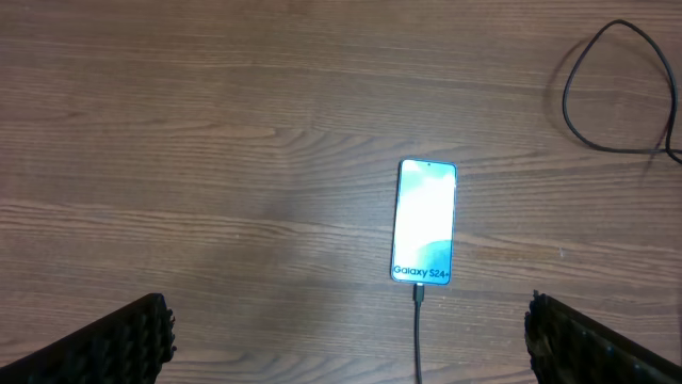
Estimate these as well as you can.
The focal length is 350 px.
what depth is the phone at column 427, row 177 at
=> 0.454 m
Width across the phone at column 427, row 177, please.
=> 0.076 m
